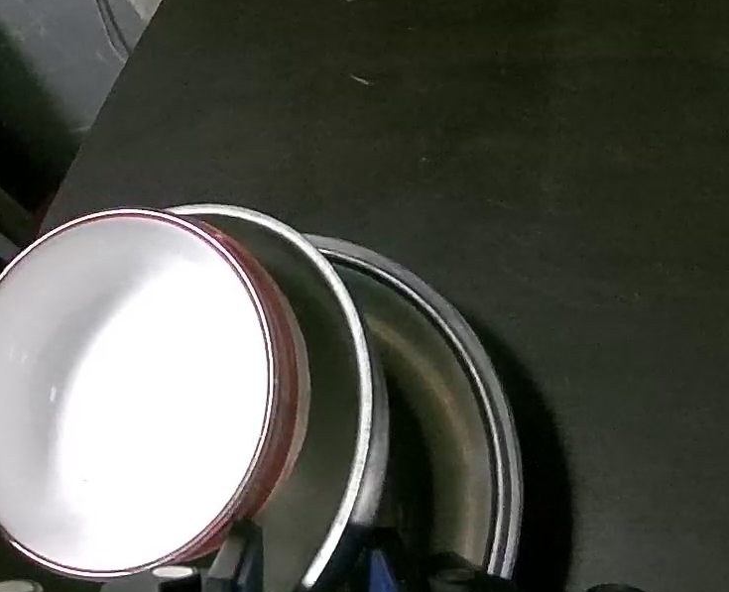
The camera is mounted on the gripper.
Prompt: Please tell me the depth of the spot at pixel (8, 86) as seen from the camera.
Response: ~1096 millimeters

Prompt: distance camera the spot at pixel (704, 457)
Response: ~189 millimeters

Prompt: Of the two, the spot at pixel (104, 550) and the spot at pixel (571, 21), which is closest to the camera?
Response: The spot at pixel (104, 550)

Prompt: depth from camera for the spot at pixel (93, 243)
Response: ~166 millimeters

